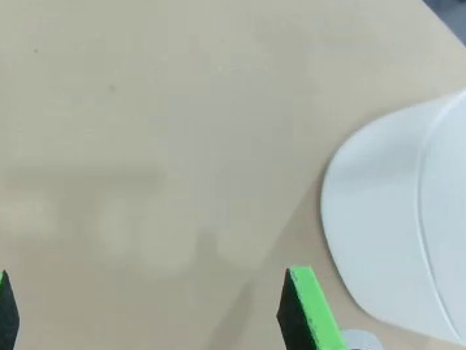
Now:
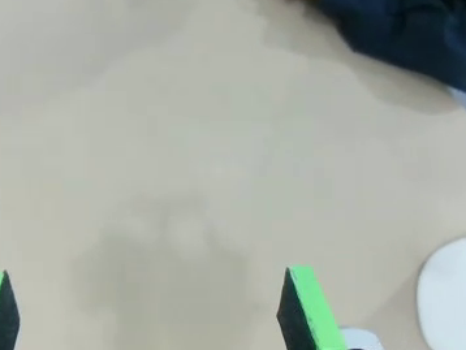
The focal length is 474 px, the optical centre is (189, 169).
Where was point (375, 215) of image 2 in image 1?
[216, 105]
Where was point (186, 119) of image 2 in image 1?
out of view
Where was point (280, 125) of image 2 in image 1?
out of view
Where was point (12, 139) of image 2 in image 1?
out of view
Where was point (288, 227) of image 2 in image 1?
[52, 160]
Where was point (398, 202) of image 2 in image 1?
[255, 74]
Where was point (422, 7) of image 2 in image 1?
out of view
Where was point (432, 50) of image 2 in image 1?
out of view
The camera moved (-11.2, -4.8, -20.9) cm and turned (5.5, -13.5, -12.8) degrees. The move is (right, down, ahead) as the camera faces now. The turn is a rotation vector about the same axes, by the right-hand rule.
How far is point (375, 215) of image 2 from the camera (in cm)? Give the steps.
In image 1: (216, 105)
Lens distortion: too large to triangulate
Estimated depth ≈ 46.6 cm
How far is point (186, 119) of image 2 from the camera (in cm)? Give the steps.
In image 1: out of view, so can't triangulate
Estimated depth ≈ 47.4 cm
